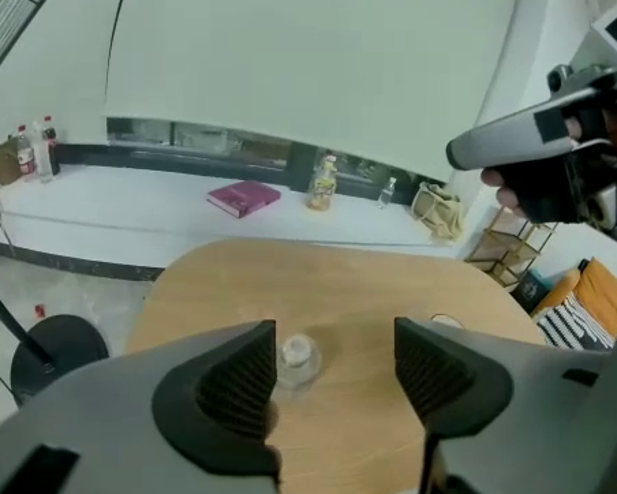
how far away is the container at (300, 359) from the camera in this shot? roughly 21.6 cm
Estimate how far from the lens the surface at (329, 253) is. roughly 53.1 cm
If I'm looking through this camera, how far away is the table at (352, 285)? roughly 45.2 cm
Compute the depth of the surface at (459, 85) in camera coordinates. roughly 69.0 cm
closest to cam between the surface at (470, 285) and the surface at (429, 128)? the surface at (470, 285)
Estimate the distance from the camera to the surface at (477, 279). roughly 58.0 cm
